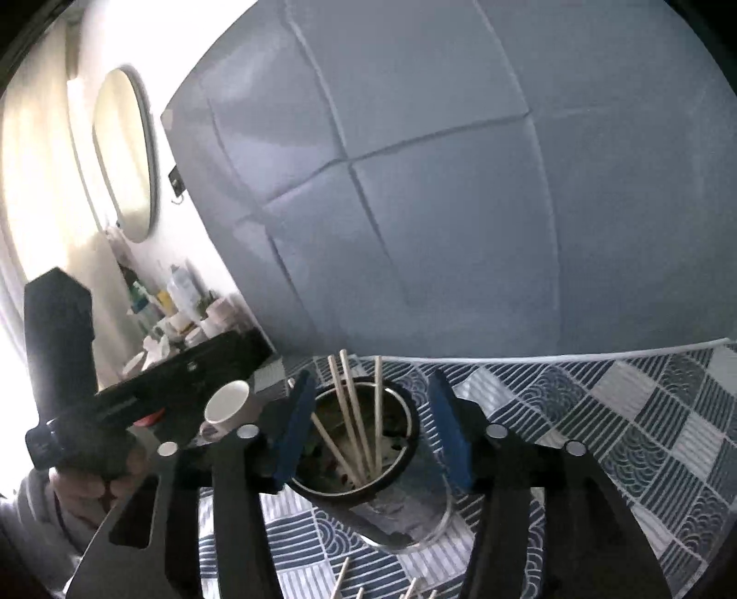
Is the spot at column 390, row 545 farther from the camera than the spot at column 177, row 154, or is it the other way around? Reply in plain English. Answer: In this photo, of the spot at column 390, row 545 and the spot at column 177, row 154, the more distant one is the spot at column 177, row 154.
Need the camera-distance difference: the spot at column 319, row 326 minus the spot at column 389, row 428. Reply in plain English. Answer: The spot at column 319, row 326 sits deeper in the scene than the spot at column 389, row 428, by 31.1 cm.
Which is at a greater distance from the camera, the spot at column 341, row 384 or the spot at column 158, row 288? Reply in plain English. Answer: Between the spot at column 341, row 384 and the spot at column 158, row 288, the object deeper in the scene is the spot at column 158, row 288.
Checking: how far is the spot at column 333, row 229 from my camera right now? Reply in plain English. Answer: In this image, the depth of the spot at column 333, row 229 is roughly 36.9 cm.
